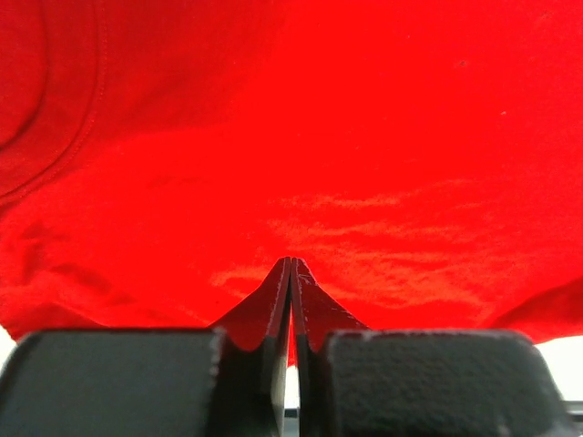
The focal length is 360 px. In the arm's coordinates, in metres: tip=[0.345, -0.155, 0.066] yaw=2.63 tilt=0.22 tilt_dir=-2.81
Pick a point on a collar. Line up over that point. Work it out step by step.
Collar: pixel (55, 109)
Going straight down, the gripper lands at: (272, 198)
Gap right in the picture ~ -0.086 m
Gap up in the picture ~ 0.054 m
Picture right, in the arm's axes = (cos(yaw), sin(yaw)) = (cos(2.63), sin(2.63)) = (-0.872, 0.490)
Picture up, in the arm's axes = (-sin(yaw), cos(yaw)) = (-0.490, -0.872)
Move = gap right * picture right + gap up * picture up = -0.086 * (-0.872, 0.490) + 0.054 * (-0.490, -0.872) = (0.049, -0.089) m
Target = tip + move = (0.345, -0.155) + (0.049, -0.089) = (0.394, -0.244) m
Distance to move = sqrt(0.049**2 + (-0.089)**2) = 0.102 m
Lined up already (within 0.02 m)? 0.102 >= 0.02, so no
